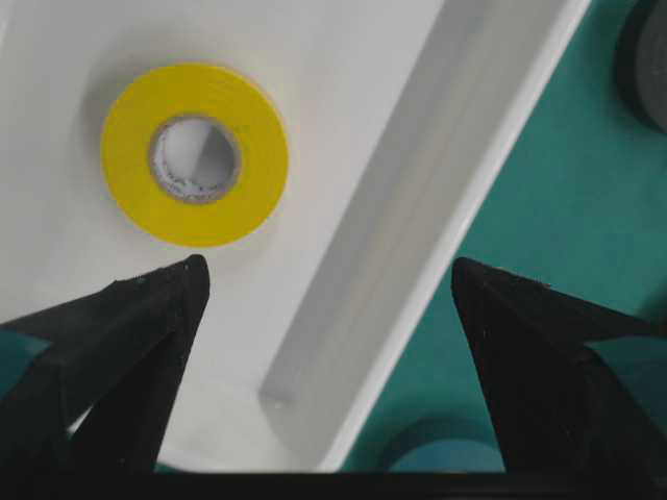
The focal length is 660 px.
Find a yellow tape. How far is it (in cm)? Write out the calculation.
Pixel: (267, 157)
Endpoints: (100, 155), (288, 155)
Apparent span = 288 − 100 = 188 px
True span ≈ 7.2 cm
Depth = focal length × true span / apparent span = 660 × 7.2 / 188 = 25.3 cm
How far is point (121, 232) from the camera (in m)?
0.287
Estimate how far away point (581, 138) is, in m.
0.277
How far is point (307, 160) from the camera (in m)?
0.281
